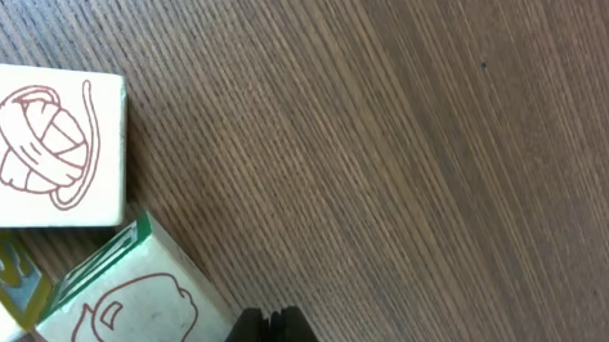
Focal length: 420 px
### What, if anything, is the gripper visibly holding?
Nothing visible

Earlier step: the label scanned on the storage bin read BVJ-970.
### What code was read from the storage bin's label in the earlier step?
The code read from the storage bin's label was BVJ-970.

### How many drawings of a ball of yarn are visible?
One

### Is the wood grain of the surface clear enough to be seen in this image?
Yes, the image is sharp enough for the wood grain to be seen.

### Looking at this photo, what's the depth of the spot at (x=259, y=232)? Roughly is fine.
approx. 12cm

